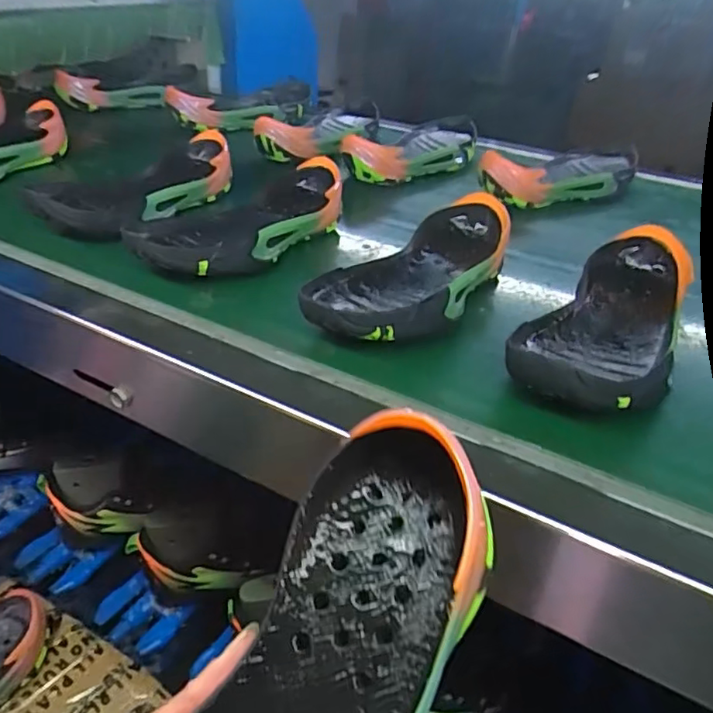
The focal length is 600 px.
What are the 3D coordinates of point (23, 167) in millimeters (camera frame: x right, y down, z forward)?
(-394, -225, 711)

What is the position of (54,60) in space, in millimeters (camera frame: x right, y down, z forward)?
(-439, -431, 874)

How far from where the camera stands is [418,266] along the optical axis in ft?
1.676

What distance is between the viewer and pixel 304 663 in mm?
233

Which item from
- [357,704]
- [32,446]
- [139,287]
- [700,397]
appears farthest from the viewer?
[32,446]

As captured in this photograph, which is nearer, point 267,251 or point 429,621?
point 429,621

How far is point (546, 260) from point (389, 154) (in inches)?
9.42

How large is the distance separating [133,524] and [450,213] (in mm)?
528

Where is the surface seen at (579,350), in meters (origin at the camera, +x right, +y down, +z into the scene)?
(0.157, -0.004, 0.423)

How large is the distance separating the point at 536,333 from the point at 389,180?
14.51 inches

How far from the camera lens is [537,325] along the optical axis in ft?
1.398

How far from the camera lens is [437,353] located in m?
0.421

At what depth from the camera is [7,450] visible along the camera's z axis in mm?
815

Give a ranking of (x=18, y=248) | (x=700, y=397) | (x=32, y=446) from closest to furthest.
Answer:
(x=700, y=397), (x=18, y=248), (x=32, y=446)

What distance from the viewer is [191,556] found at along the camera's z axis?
2.191ft

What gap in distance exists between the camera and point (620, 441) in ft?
1.235

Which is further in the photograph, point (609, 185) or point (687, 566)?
point (609, 185)

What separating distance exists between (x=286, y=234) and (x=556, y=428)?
29.9 centimetres

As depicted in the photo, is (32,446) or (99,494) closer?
(99,494)

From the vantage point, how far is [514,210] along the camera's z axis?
2.241 ft

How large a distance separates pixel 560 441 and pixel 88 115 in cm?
90.5

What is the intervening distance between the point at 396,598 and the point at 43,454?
736mm

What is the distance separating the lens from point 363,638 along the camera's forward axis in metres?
0.232
